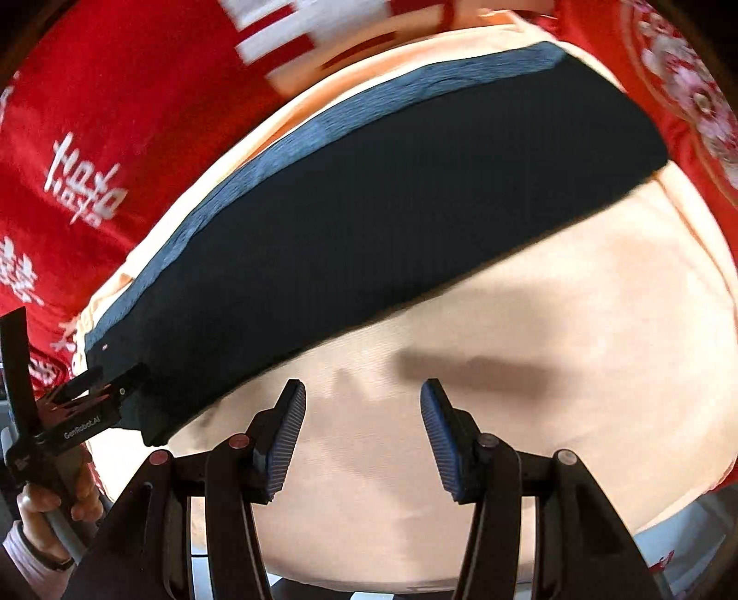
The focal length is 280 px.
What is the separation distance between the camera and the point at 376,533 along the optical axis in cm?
14.6

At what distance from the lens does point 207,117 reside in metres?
0.162

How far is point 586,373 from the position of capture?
10.7 centimetres

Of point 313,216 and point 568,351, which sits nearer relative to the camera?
point 568,351

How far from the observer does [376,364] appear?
149 millimetres

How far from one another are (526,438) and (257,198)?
0.725ft

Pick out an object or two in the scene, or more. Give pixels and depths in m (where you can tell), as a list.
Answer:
- bare peach cloth (507,439)
- pants (369,221): 0.152 m

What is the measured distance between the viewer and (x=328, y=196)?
0.160 metres

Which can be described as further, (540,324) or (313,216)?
(313,216)

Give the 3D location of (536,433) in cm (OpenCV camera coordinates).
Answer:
(8.9, 6.0, 11.5)

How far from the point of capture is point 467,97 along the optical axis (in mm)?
131

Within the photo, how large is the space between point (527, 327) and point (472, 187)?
78mm

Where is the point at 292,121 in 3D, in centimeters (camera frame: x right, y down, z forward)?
(-5.5, -15.1, 18.0)

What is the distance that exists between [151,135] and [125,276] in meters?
0.235

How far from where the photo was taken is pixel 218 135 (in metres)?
0.186

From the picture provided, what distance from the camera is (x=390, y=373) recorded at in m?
0.146

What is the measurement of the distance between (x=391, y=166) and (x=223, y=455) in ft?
0.524

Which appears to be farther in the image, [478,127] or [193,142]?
[193,142]
